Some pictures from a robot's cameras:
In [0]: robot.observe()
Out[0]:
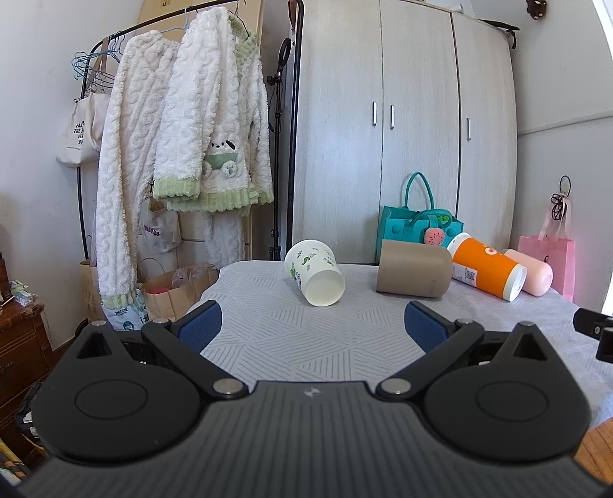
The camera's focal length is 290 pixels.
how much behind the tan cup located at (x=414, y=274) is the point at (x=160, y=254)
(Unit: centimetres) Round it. 87
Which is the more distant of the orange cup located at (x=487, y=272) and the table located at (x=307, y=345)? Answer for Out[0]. orange cup
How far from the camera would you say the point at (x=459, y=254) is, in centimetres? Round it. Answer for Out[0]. 42
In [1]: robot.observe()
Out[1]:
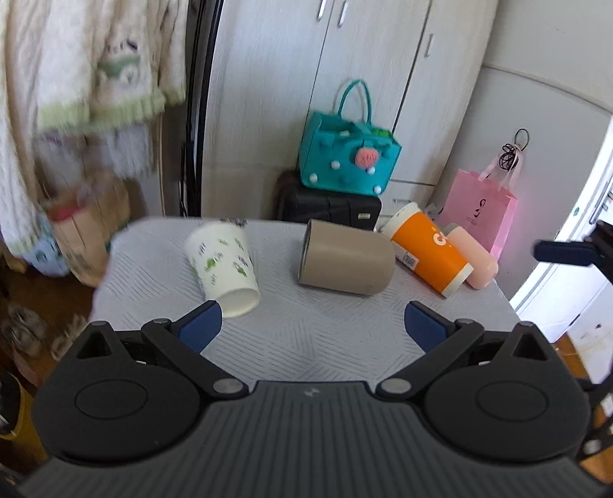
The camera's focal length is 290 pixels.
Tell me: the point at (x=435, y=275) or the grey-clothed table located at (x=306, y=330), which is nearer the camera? grey-clothed table located at (x=306, y=330)
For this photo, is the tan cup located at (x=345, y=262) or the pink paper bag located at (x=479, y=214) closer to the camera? tan cup
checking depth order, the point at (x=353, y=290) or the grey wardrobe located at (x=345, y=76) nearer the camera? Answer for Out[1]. point at (x=353, y=290)
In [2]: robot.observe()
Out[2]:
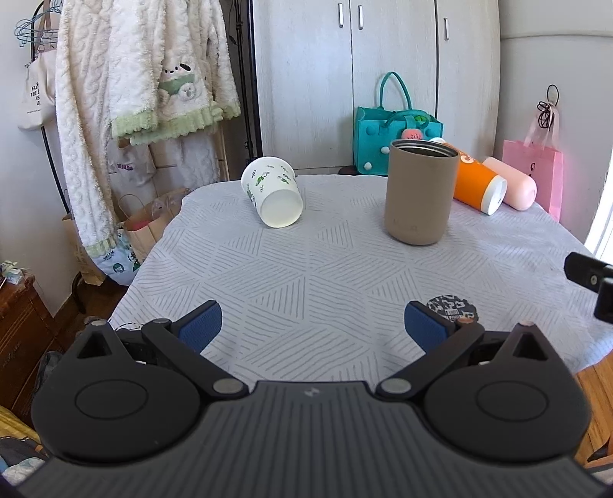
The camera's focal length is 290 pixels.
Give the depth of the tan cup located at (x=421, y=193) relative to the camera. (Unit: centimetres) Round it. 26
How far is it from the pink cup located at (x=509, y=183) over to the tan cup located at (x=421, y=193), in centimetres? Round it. 23
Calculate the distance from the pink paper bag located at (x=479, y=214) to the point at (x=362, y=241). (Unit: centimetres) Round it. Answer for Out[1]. 83
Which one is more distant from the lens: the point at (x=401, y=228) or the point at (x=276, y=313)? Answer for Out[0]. point at (x=401, y=228)
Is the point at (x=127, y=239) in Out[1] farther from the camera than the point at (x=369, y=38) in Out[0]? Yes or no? No
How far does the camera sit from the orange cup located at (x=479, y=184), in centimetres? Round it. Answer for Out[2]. 34
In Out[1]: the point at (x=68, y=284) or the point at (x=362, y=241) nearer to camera point at (x=362, y=241)
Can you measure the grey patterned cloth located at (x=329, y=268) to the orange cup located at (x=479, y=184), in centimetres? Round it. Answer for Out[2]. 25
